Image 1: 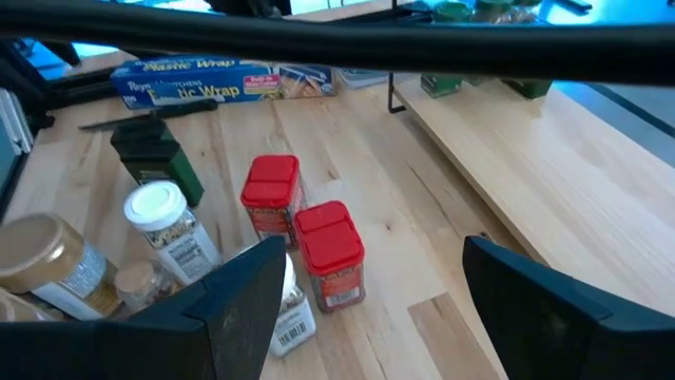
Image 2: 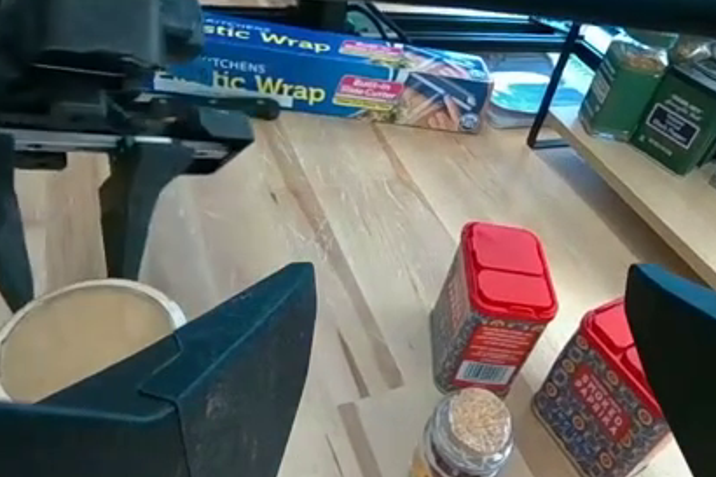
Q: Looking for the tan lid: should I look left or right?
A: left
